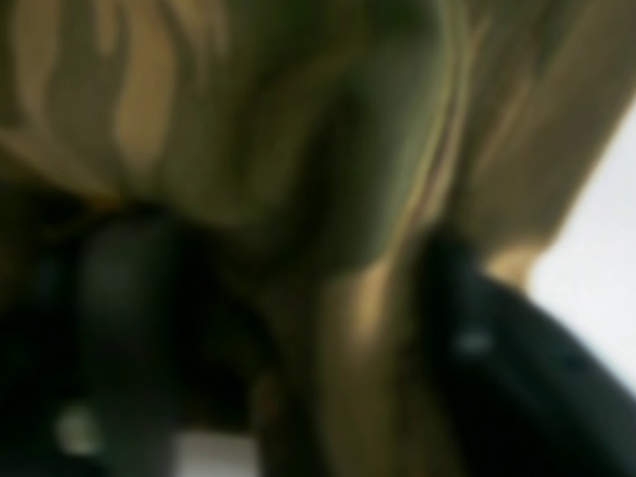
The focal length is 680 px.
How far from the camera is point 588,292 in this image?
12.1 cm

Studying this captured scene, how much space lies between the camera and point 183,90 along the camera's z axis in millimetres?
97

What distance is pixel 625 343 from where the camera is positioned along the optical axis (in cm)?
12.2

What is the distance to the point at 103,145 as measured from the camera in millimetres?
96
